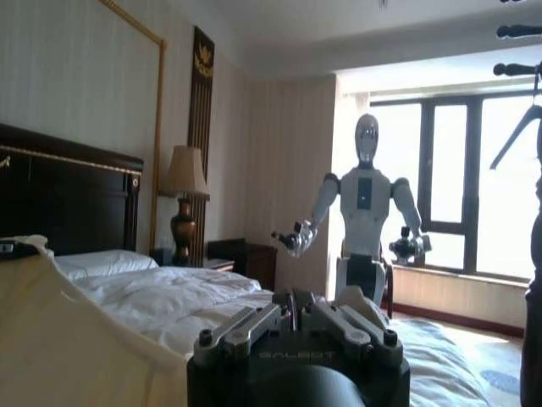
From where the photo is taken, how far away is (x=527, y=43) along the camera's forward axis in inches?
101.32

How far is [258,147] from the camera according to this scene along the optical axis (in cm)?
371.6

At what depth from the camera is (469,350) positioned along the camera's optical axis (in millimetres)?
2788

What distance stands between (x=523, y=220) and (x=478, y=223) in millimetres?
461

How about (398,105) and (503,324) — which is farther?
(398,105)

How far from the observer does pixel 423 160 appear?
157.03 inches

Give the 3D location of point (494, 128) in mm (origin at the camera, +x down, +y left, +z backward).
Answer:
(-816, -2952, -3667)

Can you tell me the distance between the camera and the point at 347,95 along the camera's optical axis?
4.197 meters

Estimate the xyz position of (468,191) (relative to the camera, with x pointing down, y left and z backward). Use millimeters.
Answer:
(-189, -2684, -3774)

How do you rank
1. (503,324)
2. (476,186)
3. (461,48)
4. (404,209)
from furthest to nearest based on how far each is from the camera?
(476,186) > (503,324) > (461,48) > (404,209)

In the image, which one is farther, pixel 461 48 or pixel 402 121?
pixel 402 121

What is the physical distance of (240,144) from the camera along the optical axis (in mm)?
3557

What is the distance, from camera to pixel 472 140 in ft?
12.329

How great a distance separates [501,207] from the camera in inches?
142.02

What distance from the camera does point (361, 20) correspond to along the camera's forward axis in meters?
2.809

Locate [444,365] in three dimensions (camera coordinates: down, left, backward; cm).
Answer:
(38.5, -55.7, -89.6)

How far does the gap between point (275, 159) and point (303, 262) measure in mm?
1065

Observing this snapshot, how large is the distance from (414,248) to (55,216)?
6.677 feet

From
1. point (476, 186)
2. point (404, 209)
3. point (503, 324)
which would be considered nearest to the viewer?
point (404, 209)

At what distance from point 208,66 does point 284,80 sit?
1136 millimetres

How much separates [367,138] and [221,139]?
198.1cm

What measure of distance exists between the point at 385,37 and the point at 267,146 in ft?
5.505

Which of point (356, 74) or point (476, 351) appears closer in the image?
point (476, 351)
